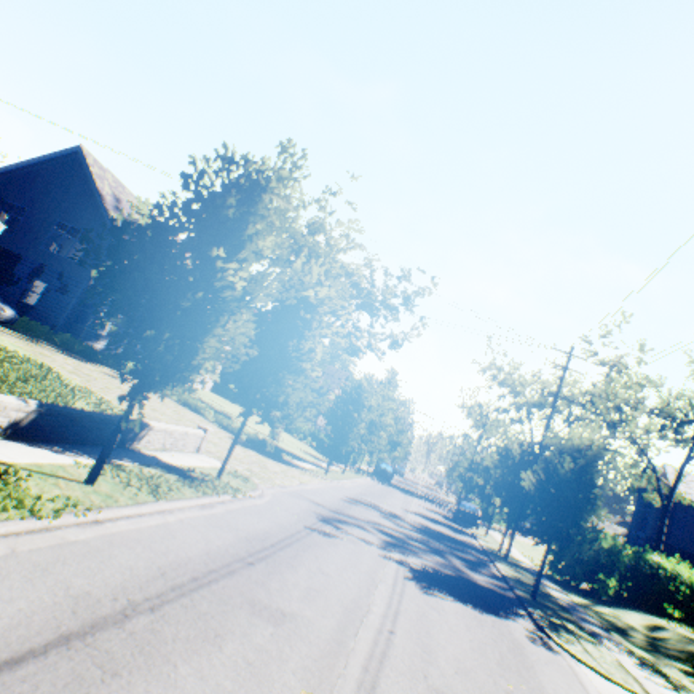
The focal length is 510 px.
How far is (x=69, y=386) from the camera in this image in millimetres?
20141

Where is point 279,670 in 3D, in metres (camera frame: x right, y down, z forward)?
(-0.71, 3.63, 6.22)

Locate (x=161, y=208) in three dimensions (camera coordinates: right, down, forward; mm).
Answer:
(-3517, -2725, 10067)

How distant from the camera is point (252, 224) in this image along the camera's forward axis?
10.0 meters

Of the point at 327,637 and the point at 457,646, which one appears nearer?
the point at 327,637

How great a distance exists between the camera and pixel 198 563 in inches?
339

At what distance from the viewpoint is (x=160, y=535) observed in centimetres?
926

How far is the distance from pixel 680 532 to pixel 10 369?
4103cm

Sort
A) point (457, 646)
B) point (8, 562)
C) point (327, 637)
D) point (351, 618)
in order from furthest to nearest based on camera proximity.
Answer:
point (457, 646) → point (351, 618) → point (327, 637) → point (8, 562)

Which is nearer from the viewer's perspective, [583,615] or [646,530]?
[583,615]

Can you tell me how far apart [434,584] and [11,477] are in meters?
10.2

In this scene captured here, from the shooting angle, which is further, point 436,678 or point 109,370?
point 109,370

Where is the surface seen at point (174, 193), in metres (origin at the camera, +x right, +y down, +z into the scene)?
(-3.32, -3.04, 10.16)

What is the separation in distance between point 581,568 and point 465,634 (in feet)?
67.9

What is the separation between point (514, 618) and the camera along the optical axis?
14103 millimetres

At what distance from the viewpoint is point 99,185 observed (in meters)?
33.0

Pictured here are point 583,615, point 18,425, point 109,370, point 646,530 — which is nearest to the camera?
point 18,425

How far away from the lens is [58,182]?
33.9 meters

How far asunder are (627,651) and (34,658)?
16.6 metres

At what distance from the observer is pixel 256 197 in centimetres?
1064

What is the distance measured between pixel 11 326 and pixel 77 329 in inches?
132

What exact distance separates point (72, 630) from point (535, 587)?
53.7ft

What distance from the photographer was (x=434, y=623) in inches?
413
